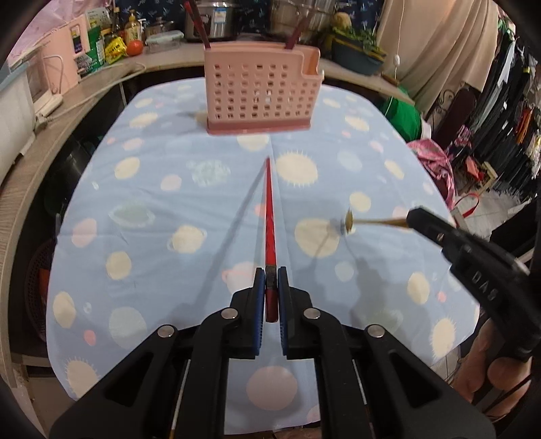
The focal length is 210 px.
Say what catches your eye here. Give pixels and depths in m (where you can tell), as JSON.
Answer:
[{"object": "pink perforated utensil holder", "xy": [260, 91], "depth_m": 0.265}, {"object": "counter", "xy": [98, 85]}, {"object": "slim gold utensil", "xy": [372, 221], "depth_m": 0.260}, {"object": "red chopstick", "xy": [268, 209]}]

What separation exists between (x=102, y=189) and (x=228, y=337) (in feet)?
0.968

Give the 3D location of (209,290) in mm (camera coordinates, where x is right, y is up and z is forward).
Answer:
(-61, -71, 191)

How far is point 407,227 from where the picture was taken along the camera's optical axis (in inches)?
6.11

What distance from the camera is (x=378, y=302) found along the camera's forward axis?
20.4cm

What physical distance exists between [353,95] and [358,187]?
1.410 feet

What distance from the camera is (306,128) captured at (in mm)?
351

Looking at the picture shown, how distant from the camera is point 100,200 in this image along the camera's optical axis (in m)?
0.220

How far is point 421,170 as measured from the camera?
1.193 feet

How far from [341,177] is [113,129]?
447mm

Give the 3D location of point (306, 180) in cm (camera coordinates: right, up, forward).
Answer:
(4.9, 5.4, 28.4)

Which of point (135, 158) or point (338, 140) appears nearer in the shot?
point (135, 158)

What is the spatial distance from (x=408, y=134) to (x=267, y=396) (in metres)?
1.157

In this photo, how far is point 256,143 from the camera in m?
0.311

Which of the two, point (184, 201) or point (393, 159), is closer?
point (184, 201)

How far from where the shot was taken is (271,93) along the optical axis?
27.4cm

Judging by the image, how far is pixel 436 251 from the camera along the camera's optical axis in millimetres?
252
